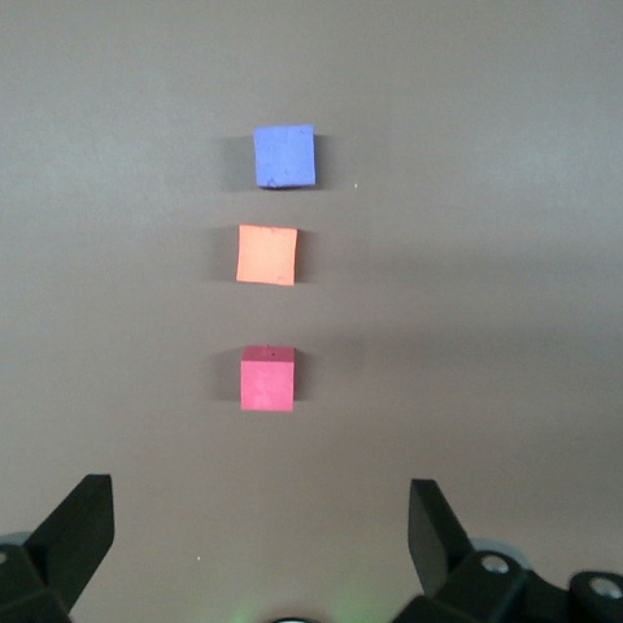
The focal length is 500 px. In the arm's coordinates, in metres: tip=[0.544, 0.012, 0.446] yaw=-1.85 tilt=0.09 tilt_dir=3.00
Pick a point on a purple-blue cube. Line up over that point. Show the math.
Purple-blue cube: at (284, 156)
Spot straight below the gripper: (280, 303)
Error right in the image ≈ 0.009 m
Error up in the image ≈ 0.164 m
Image right, in the arm's axes = (cos(yaw), sin(yaw)) = (cos(-1.85), sin(-1.85)) = (-0.276, -0.961)
Image up, in the arm's axes = (-sin(yaw), cos(yaw)) = (0.961, -0.276)
Move = error right * image right + error up * image up = 0.009 * (-0.276, -0.961) + 0.164 * (0.961, -0.276) = (0.155, -0.054) m
New position = tip + move = (0.544, 0.012) + (0.155, -0.054) = (0.699, -0.042) m
Length of the move = sqrt(0.155^2 + (-0.054)^2) = 0.164 m
Lined up already (within 0.02 m)? 0.164 >= 0.02, so no
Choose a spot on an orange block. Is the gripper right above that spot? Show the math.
Orange block: at (268, 253)
Spot straight below the gripper: (280, 303)
Error right in the image ≈ -0.011 m
Error up in the image ≈ 0.063 m
Image right, in the arm's axes = (cos(yaw), sin(yaw)) = (cos(-1.85), sin(-1.85)) = (-0.276, -0.961)
Image up, in the arm's axes = (-sin(yaw), cos(yaw)) = (0.961, -0.276)
Move = error right * image right + error up * image up = -0.011 * (-0.276, -0.961) + 0.063 * (0.961, -0.276) = (0.064, -0.007) m
New position = tip + move = (0.544, 0.012) + (0.064, -0.007) = (0.608, 0.005) m
Length of the move = sqrt(0.064^2 + (-0.007)^2) = 0.064 m
Lined up (within 0.02 m)? 0.064 >= 0.02, so no
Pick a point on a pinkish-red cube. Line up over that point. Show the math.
Pinkish-red cube: at (268, 380)
Spot straight below the gripper: (280, 303)
Error right in the image ≈ -0.015 m
Error up in the image ≈ -0.080 m
Image right, in the arm's axes = (cos(yaw), sin(yaw)) = (cos(-1.85), sin(-1.85)) = (-0.276, -0.961)
Image up, in the arm's axes = (-sin(yaw), cos(yaw)) = (0.961, -0.276)
Move = error right * image right + error up * image up = -0.015 * (-0.276, -0.961) + (-0.080) * (0.961, -0.276) = (-0.073, 0.036) m
New position = tip + move = (0.544, 0.012) + (-0.073, 0.036) = (0.471, 0.048) m
Length of the move = sqrt((-0.073)^2 + 0.036^2) = 0.081 m
Lined up already (within 0.02 m)? 0.081 >= 0.02, so no
